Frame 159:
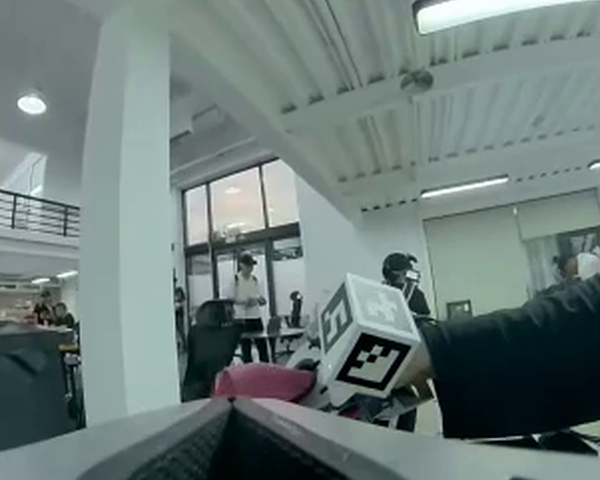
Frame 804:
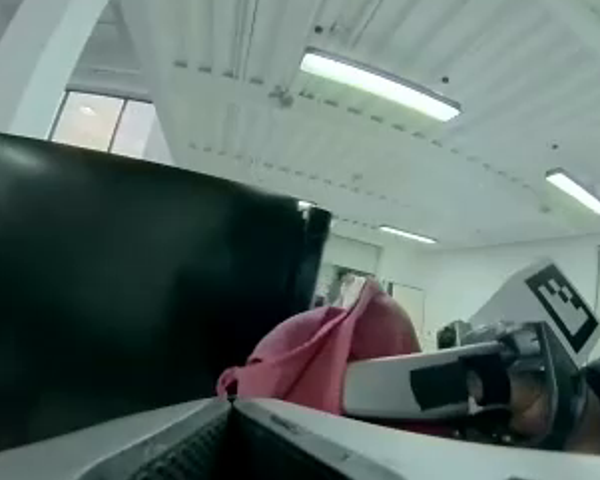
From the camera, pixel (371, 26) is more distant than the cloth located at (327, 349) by 68.6 in.
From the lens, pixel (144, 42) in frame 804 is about 73.9 in away.
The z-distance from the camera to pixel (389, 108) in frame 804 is 110.6 in.
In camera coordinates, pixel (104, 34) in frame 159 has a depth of 39.5 in.
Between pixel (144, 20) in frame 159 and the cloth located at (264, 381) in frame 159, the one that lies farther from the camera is pixel (144, 20) in frame 159.
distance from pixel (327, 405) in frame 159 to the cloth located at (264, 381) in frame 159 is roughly 2.7 in
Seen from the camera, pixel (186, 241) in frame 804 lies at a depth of 10.4 in.
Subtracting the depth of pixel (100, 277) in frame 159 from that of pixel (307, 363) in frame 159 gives -17.3 in.
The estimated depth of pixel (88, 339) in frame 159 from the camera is 30.1 in.
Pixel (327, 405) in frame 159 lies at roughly 10.9 in from the camera.
